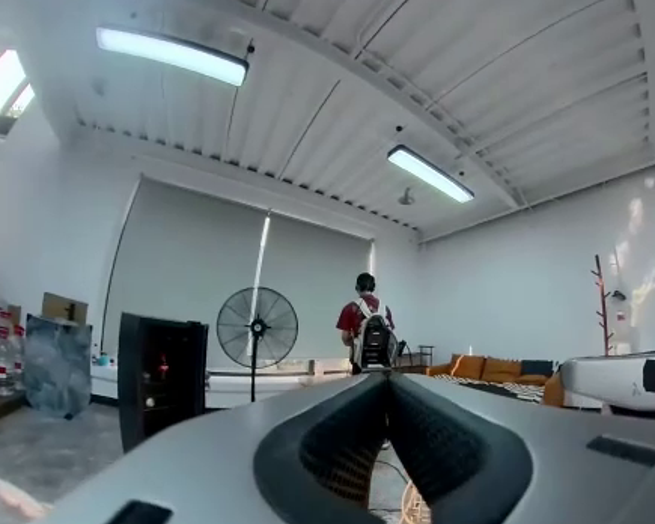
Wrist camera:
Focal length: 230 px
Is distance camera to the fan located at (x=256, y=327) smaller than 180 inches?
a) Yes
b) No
a
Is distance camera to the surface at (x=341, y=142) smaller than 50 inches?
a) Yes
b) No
b
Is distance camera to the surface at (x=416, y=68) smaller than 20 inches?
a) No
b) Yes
a
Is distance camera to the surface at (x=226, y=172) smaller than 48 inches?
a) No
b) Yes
a
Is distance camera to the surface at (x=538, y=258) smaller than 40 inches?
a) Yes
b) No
b
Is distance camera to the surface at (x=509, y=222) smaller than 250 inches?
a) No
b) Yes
b
